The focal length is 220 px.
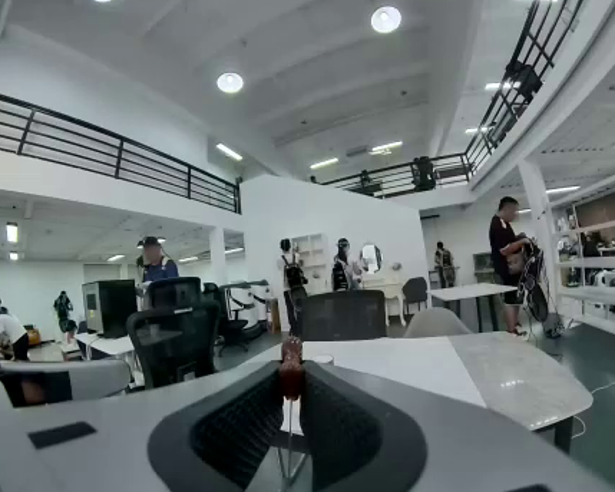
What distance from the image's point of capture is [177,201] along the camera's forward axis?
3.46 meters

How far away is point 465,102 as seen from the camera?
12.420 ft

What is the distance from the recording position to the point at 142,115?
3.15m

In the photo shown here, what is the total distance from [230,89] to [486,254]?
6.31m

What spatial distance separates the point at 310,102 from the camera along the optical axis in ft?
15.52

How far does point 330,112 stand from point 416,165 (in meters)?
2.48

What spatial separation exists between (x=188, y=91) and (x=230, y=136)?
58.27 inches

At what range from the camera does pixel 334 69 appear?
3.89m

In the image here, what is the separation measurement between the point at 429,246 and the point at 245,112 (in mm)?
5297

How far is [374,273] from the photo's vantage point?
3.70 m

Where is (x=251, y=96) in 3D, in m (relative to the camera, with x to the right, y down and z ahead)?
(-1.208, -3.362, 4.298)

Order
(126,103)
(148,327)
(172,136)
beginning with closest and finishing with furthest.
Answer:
(148,327), (126,103), (172,136)

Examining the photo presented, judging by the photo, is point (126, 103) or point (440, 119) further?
point (440, 119)

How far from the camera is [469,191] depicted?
409.9 centimetres

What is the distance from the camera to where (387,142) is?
5.55 meters

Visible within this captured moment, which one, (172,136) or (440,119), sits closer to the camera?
(172,136)

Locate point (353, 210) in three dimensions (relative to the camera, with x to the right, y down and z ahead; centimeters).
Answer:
(84.0, -66.0, 393.7)

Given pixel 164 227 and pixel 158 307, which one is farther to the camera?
pixel 164 227

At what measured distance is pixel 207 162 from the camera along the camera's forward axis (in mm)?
4464

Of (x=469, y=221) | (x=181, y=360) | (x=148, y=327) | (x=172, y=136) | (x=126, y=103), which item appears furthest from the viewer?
(x=469, y=221)

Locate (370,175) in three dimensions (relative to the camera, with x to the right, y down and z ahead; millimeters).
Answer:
(1591, -1779, 5307)

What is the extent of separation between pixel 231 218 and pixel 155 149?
6.708 feet

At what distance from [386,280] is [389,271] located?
0.516 ft
